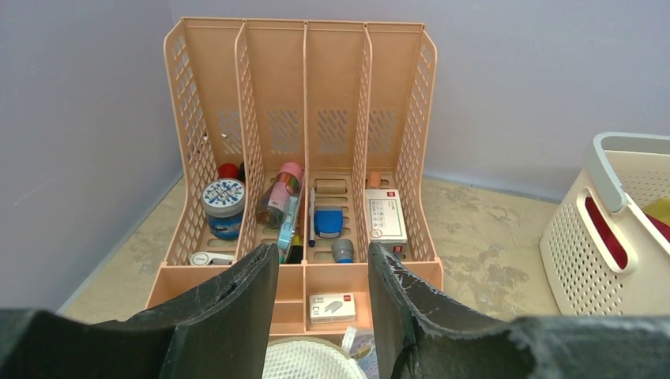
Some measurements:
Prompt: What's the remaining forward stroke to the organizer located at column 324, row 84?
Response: around 377 millimetres

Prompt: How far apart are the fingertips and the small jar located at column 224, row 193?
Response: around 375 millimetres

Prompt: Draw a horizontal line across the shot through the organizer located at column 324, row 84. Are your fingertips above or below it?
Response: below

